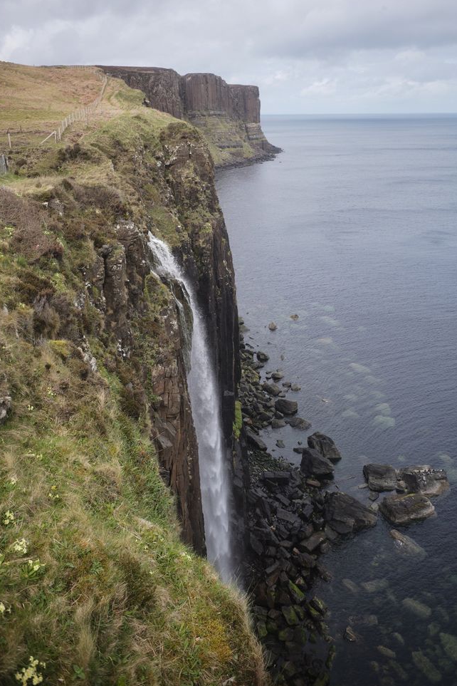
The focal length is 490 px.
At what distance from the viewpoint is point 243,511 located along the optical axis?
122 ft

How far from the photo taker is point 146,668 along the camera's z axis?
923 cm

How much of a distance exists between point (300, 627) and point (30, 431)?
2439cm

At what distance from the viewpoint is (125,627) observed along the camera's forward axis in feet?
31.7

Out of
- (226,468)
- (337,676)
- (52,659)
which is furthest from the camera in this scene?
(226,468)

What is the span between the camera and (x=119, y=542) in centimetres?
1131

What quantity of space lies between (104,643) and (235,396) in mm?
40519

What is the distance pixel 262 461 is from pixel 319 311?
118 ft

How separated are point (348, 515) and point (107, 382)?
93.7 feet

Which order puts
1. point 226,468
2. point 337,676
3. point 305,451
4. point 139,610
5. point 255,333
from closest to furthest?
point 139,610
point 337,676
point 226,468
point 305,451
point 255,333

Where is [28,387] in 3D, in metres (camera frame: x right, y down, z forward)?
(-5.83, 1.29, 14.26)

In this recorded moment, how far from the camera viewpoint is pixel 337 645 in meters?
29.4

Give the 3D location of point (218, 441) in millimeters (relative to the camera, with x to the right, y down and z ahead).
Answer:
(-726, 7420, 36824)

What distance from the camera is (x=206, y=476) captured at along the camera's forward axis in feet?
105

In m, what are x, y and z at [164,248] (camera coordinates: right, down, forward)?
(-4.47, -6.56, 33.74)

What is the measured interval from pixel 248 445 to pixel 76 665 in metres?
40.8

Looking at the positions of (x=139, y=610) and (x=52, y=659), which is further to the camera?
(x=139, y=610)

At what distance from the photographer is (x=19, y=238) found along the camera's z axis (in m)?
19.1

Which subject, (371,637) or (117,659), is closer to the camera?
(117,659)

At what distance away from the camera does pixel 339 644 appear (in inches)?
1164

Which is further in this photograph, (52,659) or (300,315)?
(300,315)

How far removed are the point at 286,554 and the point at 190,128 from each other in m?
39.3

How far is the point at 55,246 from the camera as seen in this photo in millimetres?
19844
